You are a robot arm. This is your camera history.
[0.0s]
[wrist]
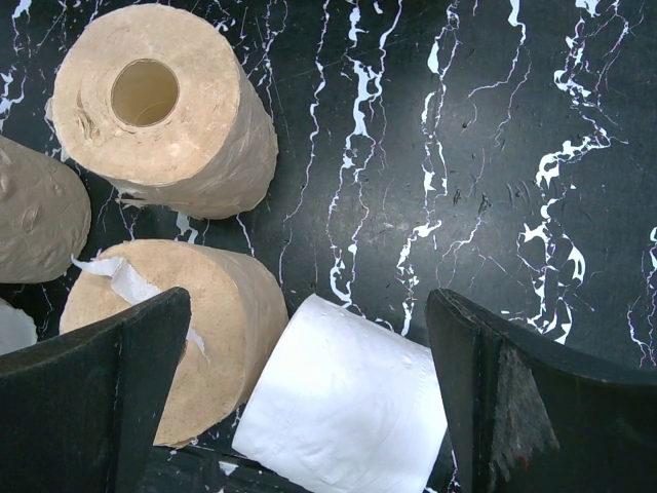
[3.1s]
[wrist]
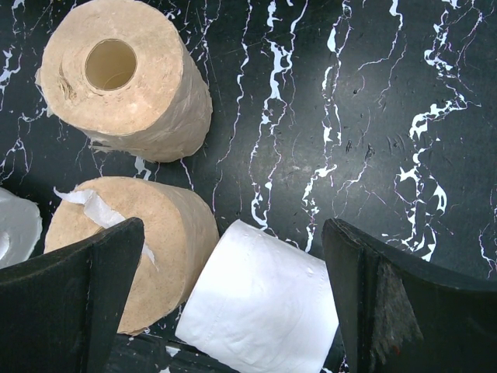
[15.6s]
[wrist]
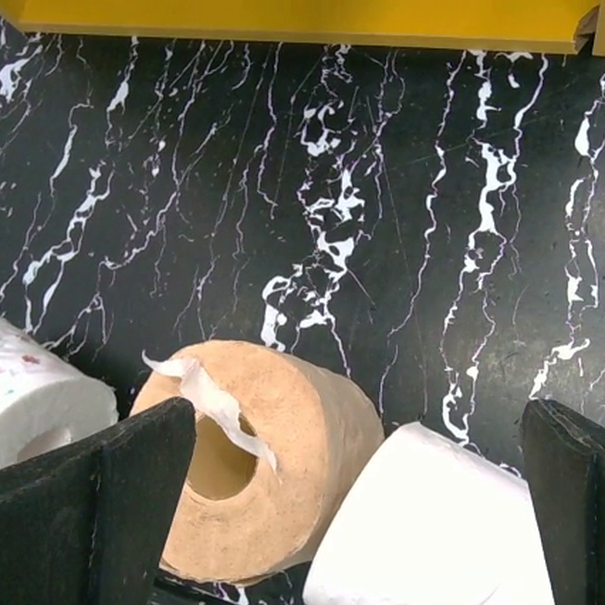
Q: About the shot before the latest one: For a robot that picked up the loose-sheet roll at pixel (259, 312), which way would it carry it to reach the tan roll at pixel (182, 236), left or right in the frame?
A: Left.
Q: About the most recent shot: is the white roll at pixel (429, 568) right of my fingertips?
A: Yes.
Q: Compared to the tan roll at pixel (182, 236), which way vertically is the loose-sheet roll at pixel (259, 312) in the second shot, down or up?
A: Down.
